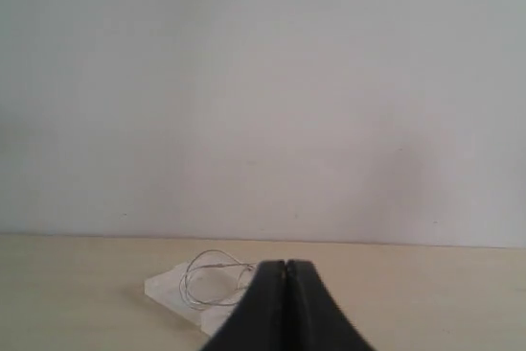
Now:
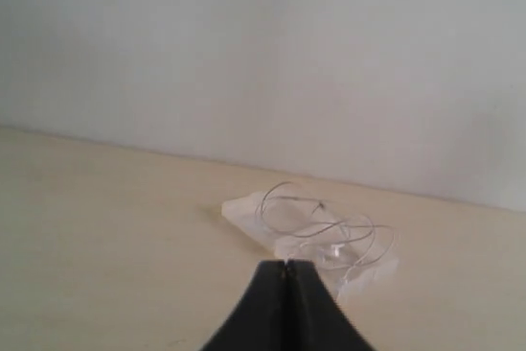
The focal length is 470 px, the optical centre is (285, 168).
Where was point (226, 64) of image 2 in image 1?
[137, 141]
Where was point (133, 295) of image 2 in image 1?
out of view
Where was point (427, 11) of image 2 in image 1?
[322, 75]
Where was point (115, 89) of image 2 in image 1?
[20, 178]
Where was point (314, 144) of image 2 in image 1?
[235, 207]
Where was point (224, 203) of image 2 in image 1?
[147, 281]
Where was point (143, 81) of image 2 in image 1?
[50, 167]
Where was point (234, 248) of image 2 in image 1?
[158, 329]
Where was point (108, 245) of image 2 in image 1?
[19, 348]
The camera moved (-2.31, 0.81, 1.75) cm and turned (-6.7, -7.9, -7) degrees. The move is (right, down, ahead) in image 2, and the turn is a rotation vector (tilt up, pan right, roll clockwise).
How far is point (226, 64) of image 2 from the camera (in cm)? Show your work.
Same point in image 1: (137, 141)
Lens distortion: small
Corrected for the turn = (137, 141) rotated by (6.7, 7.9, 7) degrees = (211, 73)
Disparity in x = 211 − 226 = -15 px
Pixels from centre = 211 − 285 = -74 px
Depth = (focal length × move right − pixels from centre × move ahead) / disparity = (470 × (-2.31) − (-74) × 1.75) / (-15) = (-1085.7 − (-129.5)) / (-15) = -956.2 / (-15) = 63.7 cm
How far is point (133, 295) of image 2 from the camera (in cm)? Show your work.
Same point in image 1: out of view, so can't triangulate
Depth ≈ 41.6 cm
